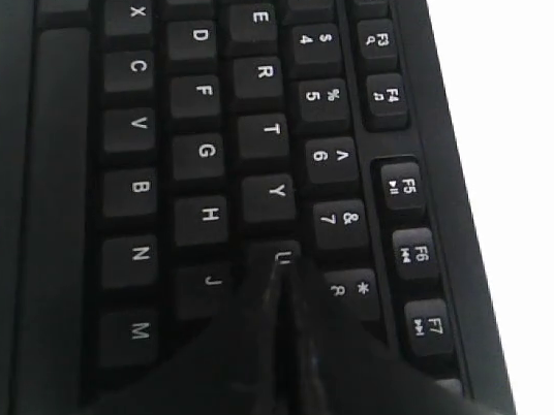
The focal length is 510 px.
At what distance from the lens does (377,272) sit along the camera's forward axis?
14.0 centimetres

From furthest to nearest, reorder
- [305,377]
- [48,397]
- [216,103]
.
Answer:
[216,103], [48,397], [305,377]

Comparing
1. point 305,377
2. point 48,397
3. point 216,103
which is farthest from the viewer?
point 216,103

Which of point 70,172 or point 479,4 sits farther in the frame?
point 479,4

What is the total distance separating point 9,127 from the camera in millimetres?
149

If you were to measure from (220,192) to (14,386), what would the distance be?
7.0cm

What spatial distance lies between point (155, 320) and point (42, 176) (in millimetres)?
52

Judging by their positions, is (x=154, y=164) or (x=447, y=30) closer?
(x=154, y=164)

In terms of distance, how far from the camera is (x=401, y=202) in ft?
0.467

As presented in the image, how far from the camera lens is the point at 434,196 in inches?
5.76

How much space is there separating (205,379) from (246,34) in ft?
0.381

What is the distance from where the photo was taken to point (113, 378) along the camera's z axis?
0.129m

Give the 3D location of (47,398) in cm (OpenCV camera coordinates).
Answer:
(-5.6, 4.6, 12.8)

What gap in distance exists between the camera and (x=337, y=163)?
5.72 inches

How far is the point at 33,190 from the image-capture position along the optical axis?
14.2cm

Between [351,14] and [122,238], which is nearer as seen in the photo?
[122,238]

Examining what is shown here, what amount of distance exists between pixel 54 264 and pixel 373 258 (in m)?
0.085

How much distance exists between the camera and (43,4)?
0.515ft

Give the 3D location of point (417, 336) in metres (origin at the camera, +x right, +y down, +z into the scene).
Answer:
(0.036, 0.033, 0.134)

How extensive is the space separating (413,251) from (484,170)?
0.154ft

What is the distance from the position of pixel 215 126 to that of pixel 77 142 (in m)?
0.039

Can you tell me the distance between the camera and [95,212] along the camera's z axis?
0.141 meters

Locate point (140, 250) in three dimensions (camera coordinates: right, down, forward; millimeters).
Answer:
(-37, 11, 137)
